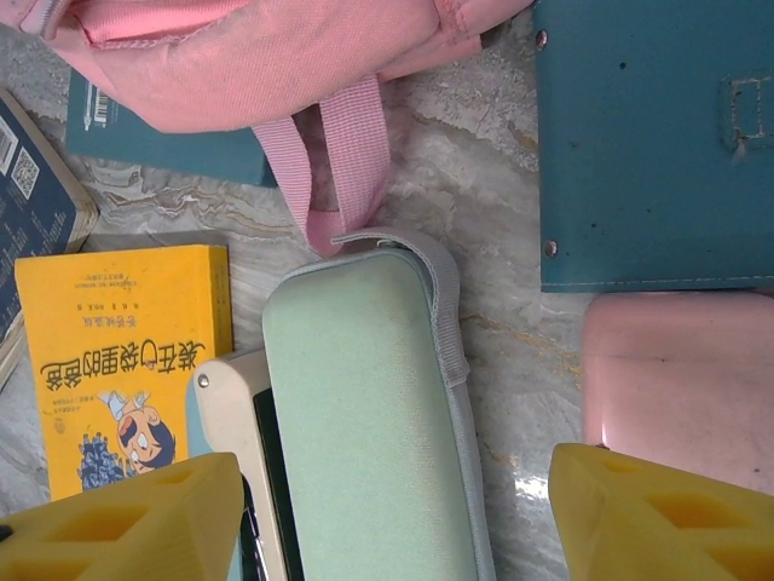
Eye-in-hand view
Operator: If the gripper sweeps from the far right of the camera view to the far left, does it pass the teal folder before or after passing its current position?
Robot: before
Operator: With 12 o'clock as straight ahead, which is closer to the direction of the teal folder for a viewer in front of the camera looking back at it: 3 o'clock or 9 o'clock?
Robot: 9 o'clock
